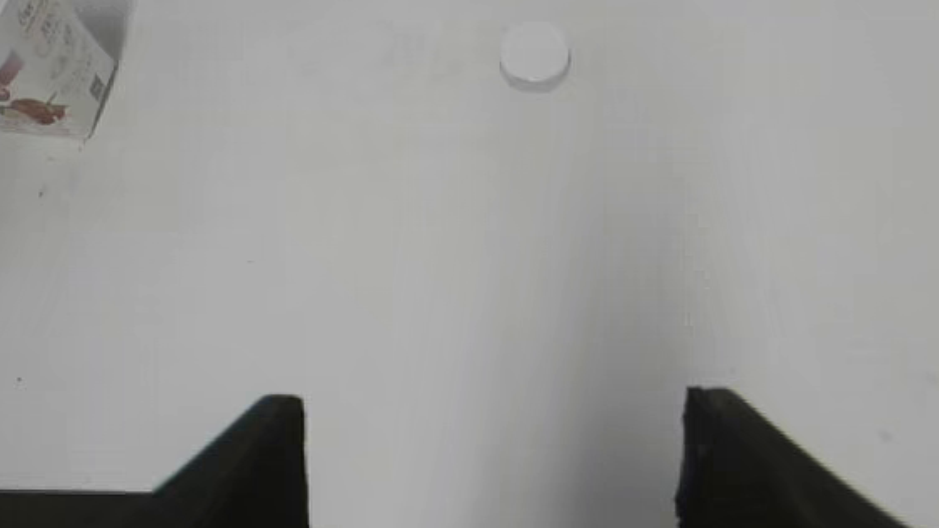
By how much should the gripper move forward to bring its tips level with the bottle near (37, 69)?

About 31.5 centimeters.

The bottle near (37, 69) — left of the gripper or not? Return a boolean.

True

